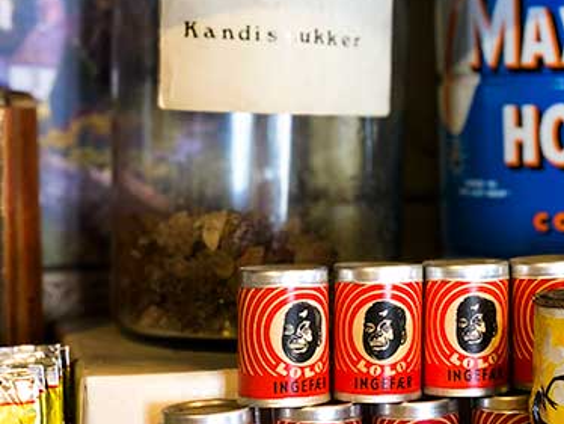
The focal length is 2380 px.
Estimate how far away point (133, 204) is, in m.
1.096
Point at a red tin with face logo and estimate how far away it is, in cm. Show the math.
Location: (284, 335)
Opposite edges: (284, 266), (284, 405)
Span in the image = 405 − 266 = 139 px
True span ≈ 5.5 cm
Depth = focal length × true span ÷ span in the image = 2380 × 5.5 ÷ 139 = 94.2 cm
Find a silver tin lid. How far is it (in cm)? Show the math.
Location: (205, 417)
Opposite edges: (162, 417), (252, 415)
Span in the image = √((252 − 162)² + (417 − 415)²) = 90 px
True span ≈ 3.5 cm
Depth = focal length × true span ÷ span in the image = 2380 × 3.5 ÷ 90 = 92.6 cm
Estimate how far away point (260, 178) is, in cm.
108.2
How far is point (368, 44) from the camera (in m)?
1.064
